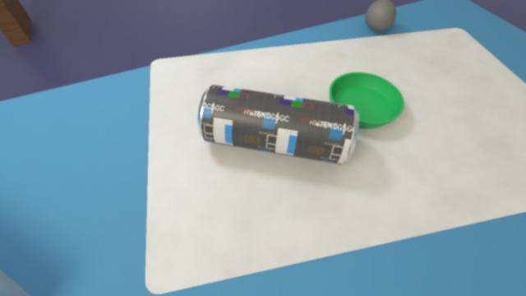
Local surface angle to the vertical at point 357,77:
22 deg
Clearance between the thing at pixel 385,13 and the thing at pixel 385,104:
110 mm
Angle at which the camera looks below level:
53 deg
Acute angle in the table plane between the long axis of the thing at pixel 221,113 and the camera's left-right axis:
11 deg
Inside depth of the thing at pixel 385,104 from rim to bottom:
14 mm
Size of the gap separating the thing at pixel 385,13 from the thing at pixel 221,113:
192 mm
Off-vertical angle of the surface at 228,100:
78 deg
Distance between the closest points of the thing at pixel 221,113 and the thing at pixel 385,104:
8 mm
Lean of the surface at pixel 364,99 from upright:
90 deg
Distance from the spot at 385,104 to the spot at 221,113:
183 mm
